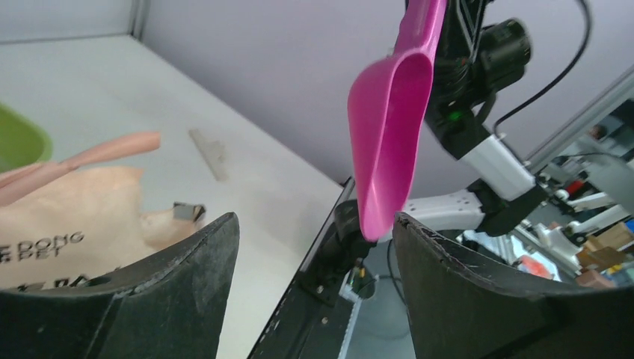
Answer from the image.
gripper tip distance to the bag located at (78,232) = 17.1 cm
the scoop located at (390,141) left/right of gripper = right
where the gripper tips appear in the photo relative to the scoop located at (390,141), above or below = below
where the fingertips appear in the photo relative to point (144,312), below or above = above
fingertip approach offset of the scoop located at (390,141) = 7.2 cm
